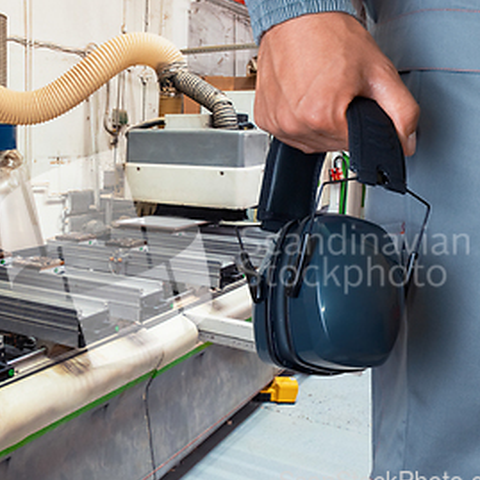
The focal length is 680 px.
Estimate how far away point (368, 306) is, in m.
0.421
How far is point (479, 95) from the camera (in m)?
0.420
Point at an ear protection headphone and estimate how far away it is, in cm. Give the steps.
Pixel: (329, 259)
Opposite edges: (314, 373), (357, 99)
Apparent size = sqrt((357 - 314)^2 + (373 - 99)^2) = 277 px
Physical size ≈ 18.0 cm
Distance = focal length * physical size / apparent size = 680 * 18.0 / 277 = 44.2 cm
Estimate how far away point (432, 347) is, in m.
0.440
